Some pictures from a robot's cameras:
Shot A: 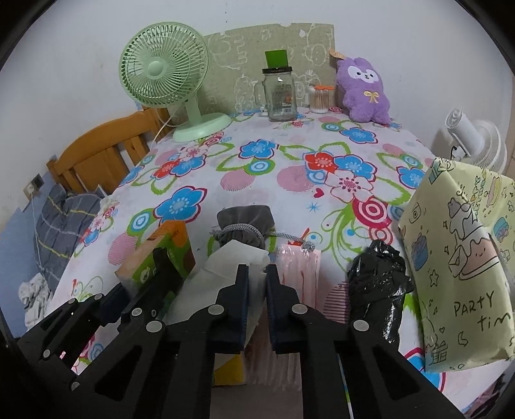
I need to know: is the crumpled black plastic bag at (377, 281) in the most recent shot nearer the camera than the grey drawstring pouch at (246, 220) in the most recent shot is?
yes
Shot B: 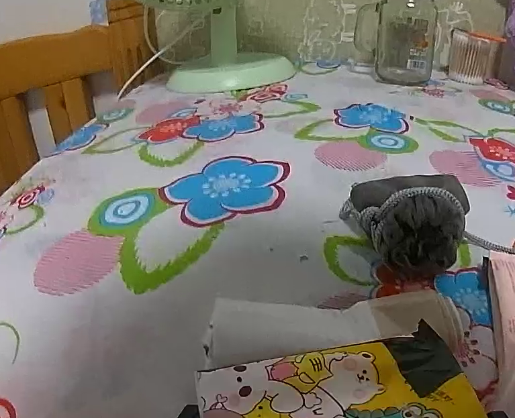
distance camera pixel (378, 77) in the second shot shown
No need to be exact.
It's 54 cm away.
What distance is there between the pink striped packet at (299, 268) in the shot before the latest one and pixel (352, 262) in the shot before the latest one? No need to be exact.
Somewhere around 5 cm.
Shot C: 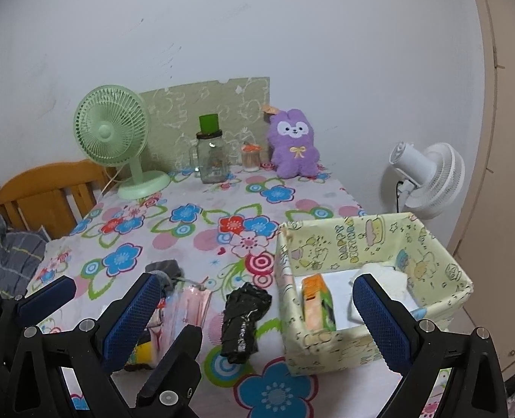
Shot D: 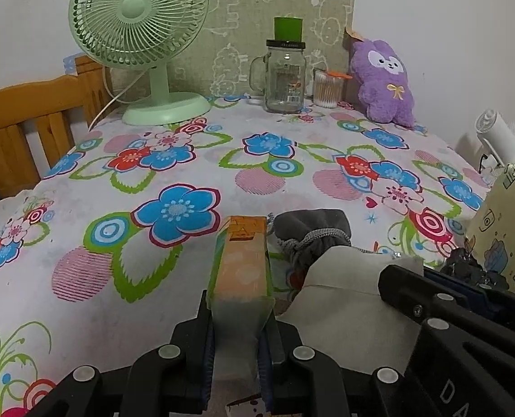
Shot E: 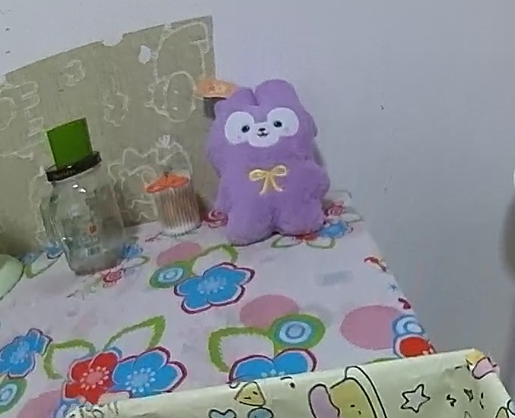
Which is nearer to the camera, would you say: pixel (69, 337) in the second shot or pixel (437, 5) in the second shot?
Pretty sure it's pixel (69, 337) in the second shot.
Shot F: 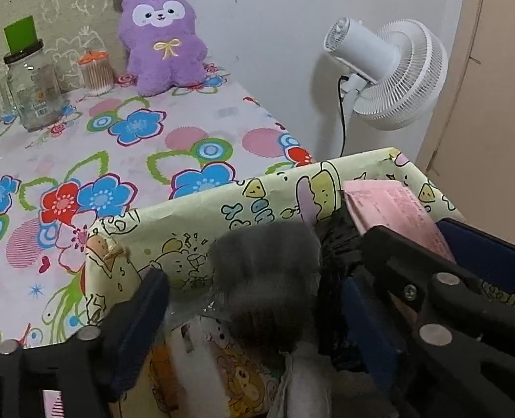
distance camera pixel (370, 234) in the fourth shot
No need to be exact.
Pixel (370, 234) in the fourth shot sits about 24 cm away.
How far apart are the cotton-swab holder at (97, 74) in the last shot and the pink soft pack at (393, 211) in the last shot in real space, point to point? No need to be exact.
Around 52 cm, point to point.
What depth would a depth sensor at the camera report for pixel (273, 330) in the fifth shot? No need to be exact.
That's 39 cm.
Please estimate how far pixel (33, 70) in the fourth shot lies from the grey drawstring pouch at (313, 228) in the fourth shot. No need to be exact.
Around 76 cm.
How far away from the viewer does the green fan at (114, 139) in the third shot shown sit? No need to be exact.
It's about 47 cm away.
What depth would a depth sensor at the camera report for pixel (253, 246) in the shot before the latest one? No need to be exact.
Roughly 56 cm from the viewpoint.
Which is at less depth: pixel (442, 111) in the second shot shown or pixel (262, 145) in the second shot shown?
I'd say pixel (262, 145) in the second shot shown.
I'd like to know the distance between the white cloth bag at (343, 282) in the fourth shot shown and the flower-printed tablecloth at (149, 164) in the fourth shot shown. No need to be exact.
Close to 28 cm.
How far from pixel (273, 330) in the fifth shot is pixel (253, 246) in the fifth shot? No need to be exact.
Best guess: 18 cm.
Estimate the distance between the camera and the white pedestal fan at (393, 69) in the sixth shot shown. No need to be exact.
The camera is 56 cm from the white pedestal fan at (393, 69) in the sixth shot shown.
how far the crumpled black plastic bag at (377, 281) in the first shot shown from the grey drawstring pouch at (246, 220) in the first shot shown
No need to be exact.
Somewhere around 13 cm.
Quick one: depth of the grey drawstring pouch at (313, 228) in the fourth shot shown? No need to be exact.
19 cm.
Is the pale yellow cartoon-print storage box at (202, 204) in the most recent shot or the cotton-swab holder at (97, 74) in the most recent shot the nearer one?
The pale yellow cartoon-print storage box is closest.
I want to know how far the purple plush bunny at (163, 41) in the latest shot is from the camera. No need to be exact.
Looks like 41 cm.
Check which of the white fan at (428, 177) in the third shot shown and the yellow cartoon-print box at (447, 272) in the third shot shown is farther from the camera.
The white fan is more distant.
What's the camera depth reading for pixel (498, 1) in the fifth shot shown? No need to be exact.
Its depth is about 61 cm.
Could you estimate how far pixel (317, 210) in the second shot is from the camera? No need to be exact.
About 24 cm.
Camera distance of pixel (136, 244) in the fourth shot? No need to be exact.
The camera is 22 cm from pixel (136, 244) in the fourth shot.
